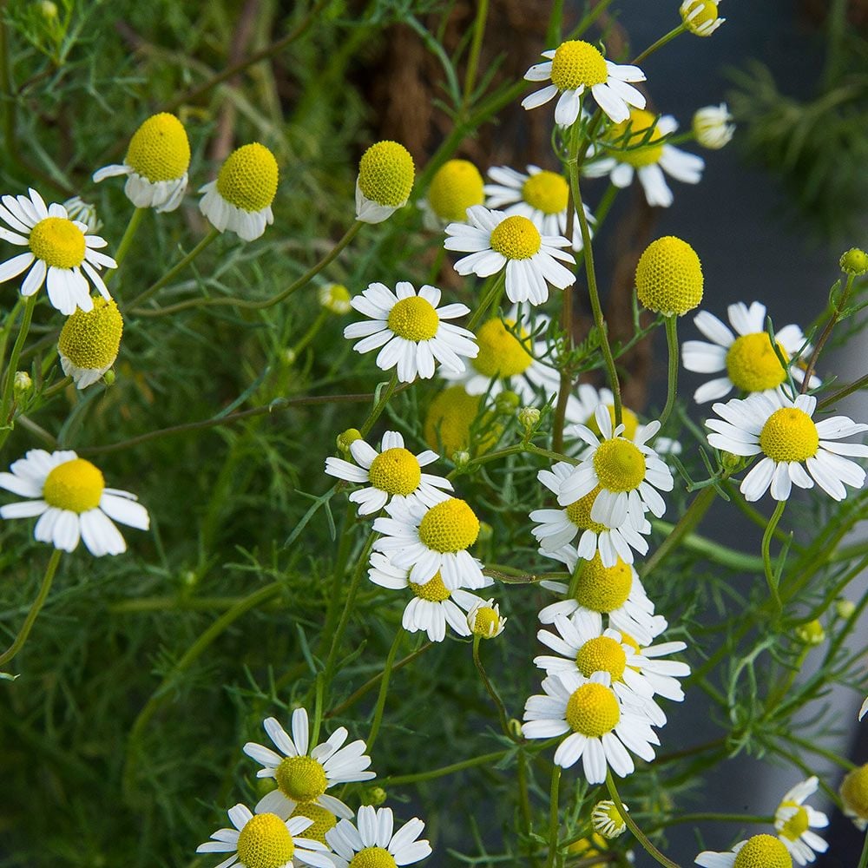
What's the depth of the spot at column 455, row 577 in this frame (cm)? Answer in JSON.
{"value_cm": 23.3}
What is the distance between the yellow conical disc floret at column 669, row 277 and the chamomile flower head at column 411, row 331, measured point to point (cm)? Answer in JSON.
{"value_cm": 3.8}
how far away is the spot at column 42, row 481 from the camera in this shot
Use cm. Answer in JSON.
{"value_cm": 22.0}
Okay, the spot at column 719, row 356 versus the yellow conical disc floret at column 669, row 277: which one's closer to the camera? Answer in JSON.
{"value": "yellow conical disc floret at column 669, row 277"}
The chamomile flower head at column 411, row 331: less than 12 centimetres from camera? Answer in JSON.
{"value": false}
